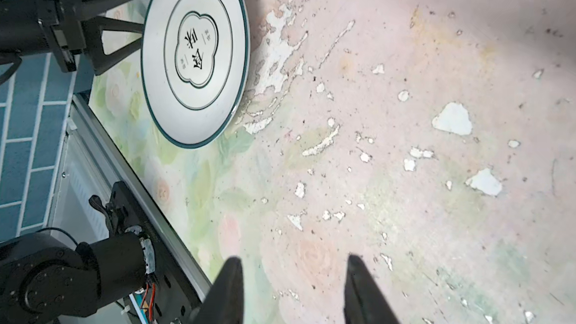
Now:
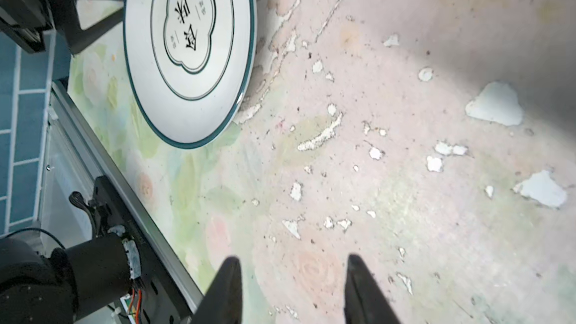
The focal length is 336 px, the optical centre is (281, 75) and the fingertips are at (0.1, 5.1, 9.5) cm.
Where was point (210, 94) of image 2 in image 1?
[211, 105]
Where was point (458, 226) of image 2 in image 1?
[426, 213]
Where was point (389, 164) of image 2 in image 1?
[375, 166]
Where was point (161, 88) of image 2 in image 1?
[171, 101]
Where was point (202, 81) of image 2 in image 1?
[206, 94]
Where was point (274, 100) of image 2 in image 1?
[284, 114]
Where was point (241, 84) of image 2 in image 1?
[236, 96]
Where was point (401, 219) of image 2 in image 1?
[384, 209]
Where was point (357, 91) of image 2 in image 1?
[352, 108]
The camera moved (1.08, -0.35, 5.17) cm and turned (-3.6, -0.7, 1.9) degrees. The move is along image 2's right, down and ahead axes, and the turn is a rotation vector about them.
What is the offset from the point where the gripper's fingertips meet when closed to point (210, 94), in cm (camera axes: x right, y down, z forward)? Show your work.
In image 1: (211, 105)
Lens distortion: small
With the camera's turn undone = (211, 105) rotated by (3.6, 0.7, -1.9) degrees = (216, 86)
Disparity in y = 86 − 94 = -8 px, too small to triangulate
Depth by eye ≈ 26.1 cm
Right of the camera = (x − centre x) × depth / focal length = (210 − 281) × 26.1 / 336 = -5.5 cm
Down from the camera = (y − centre y) × depth / focal length = (94 − 75) × 26.1 / 336 = 1.5 cm
Offset = (right, down, depth) − fingertips = (-5.5, 1.5, 26.1) − (0.1, 5.1, 9.5) = (-5.6, -3.6, 16.6) cm
Between the fingers? no
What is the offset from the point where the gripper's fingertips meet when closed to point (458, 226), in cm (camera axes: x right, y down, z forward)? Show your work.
In image 1: (426, 213)
Lens distortion: small
With the camera's turn undone = (426, 213) rotated by (3.6, 0.7, -1.9) degrees = (432, 185)
Disparity in y = 185 − 226 = -41 px
Pixels from centre = 185 − 75 = 110 px
Depth = (focal length × move down − pixels from centre × move ahead) / disparity = (336 × (-0.35) − 110 × 5.17) / (-41) = (-117.6 − 568.7) / (-41) = -686.3 / (-41) = 16.7 cm
Right of the camera ≈ 8.7 cm
Down from the camera ≈ 7.0 cm
Offset = (right, down, depth) − fingertips = (8.7, 7.0, 16.7) − (0.1, 5.1, 9.5) = (8.6, 1.9, 7.2) cm
Between the fingers? no
